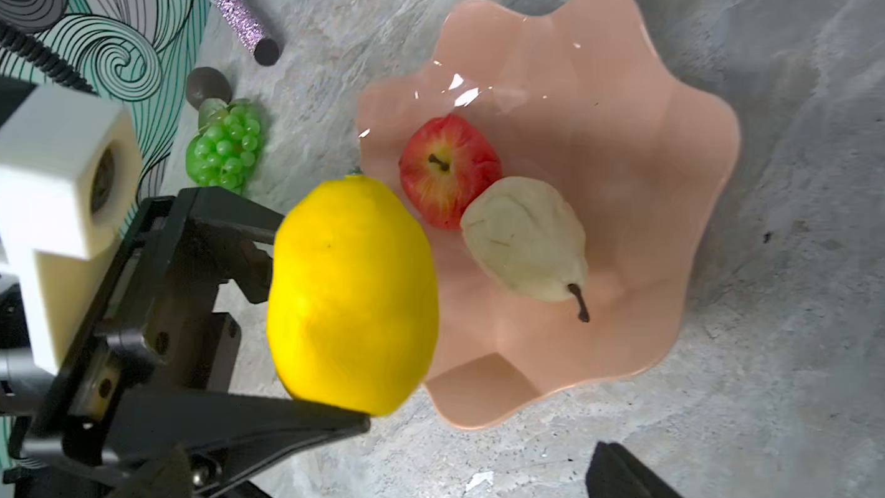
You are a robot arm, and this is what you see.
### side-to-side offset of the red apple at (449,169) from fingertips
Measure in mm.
The arm's lateral step to align the jaws with the red apple at (449,169) is 41 mm right.

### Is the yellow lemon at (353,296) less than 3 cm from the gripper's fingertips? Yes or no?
No.

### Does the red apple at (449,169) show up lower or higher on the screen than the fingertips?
In the picture, the red apple at (449,169) appears higher than the fingertips.

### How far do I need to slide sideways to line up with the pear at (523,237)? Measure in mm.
To be in line with the pear at (523,237), the fingertips should slide 74 mm right.

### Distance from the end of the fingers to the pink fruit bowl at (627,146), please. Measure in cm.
The pink fruit bowl at (627,146) is located 22.4 cm from the end effector's fingertips.

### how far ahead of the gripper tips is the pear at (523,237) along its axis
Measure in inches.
Measured along the approach axis, the fingertips are short of the pear at (523,237) by 5.3 in.

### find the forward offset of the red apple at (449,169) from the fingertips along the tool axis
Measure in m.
Counting only the direction the gripper points, the red apple at (449,169) is ahead of the jaw tips by 0.187 m.

